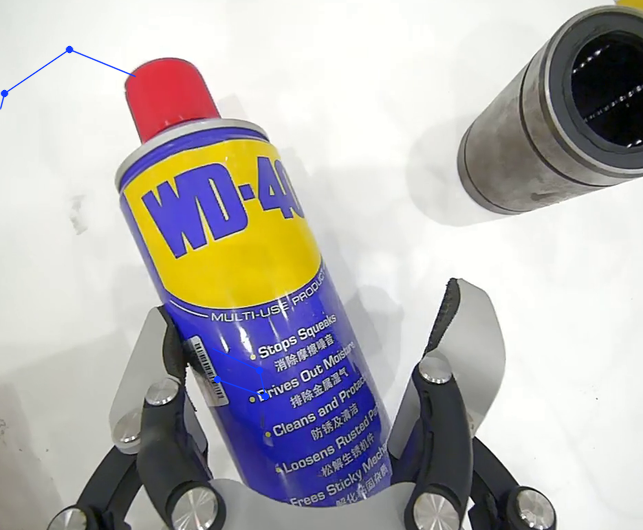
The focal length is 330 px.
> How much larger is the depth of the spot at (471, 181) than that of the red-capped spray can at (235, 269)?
5.3 cm
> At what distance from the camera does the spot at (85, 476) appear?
17.1 cm
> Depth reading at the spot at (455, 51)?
16.2 cm
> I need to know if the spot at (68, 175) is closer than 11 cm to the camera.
no
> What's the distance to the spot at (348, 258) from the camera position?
16.4 cm
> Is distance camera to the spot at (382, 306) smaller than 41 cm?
yes
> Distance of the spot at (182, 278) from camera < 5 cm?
no
